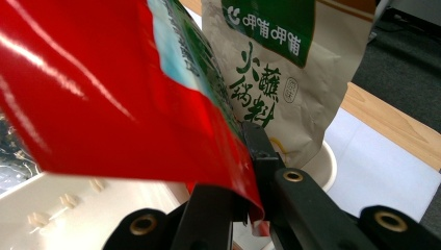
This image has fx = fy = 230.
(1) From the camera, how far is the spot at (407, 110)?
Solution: That's 46.2in.
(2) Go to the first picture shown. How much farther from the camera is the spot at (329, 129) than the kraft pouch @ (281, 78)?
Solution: About 5.0in.
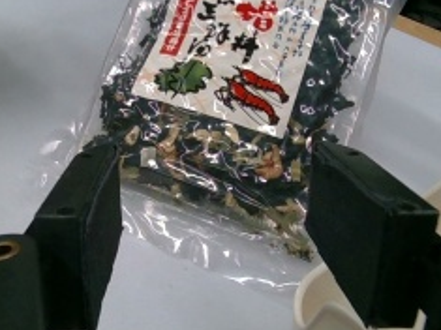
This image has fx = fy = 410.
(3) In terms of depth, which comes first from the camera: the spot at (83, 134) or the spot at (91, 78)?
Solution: the spot at (83, 134)
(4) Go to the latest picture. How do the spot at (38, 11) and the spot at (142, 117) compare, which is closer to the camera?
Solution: That would be the spot at (142, 117).
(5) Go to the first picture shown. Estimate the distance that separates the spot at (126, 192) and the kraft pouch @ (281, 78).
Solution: I'd say 6.8in.
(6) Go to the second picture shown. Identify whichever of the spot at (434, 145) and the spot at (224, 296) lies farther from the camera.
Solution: That would be the spot at (434, 145).
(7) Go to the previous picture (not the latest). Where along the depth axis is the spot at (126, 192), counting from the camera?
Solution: The depth is 8.4in.
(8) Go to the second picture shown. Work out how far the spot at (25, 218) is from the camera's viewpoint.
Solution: Roughly 9.9in from the viewpoint.
